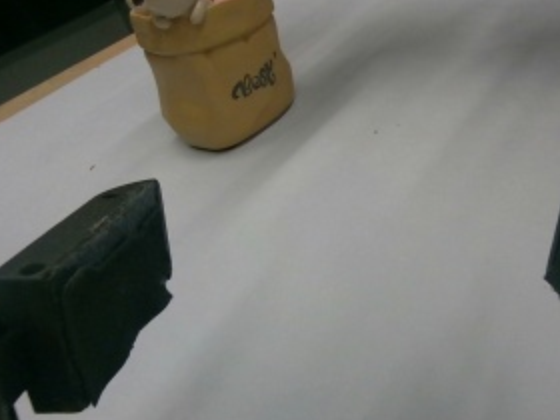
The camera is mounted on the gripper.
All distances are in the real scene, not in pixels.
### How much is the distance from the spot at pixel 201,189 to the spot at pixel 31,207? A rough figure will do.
4 inches

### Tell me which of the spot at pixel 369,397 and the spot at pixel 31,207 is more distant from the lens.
the spot at pixel 31,207

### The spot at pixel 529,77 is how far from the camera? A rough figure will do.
10 inches

